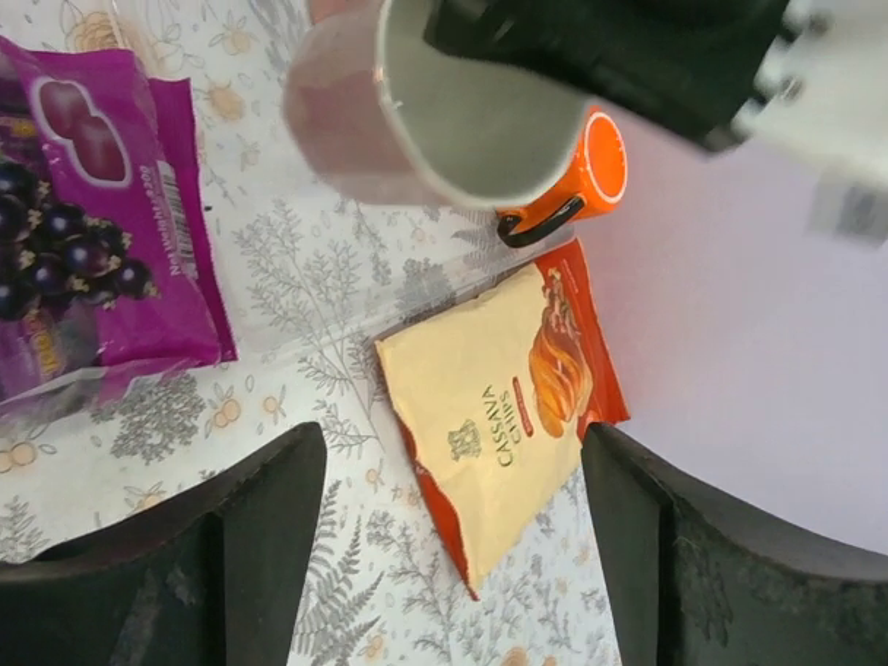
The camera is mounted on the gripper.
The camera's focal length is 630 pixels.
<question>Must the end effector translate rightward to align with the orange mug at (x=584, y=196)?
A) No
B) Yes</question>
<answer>B)</answer>
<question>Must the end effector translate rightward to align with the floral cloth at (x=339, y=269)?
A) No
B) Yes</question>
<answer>A)</answer>
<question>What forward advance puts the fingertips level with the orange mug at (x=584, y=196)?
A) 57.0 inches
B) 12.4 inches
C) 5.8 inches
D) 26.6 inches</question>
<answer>B)</answer>
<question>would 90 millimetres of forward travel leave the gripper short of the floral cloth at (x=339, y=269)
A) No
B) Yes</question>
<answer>B)</answer>
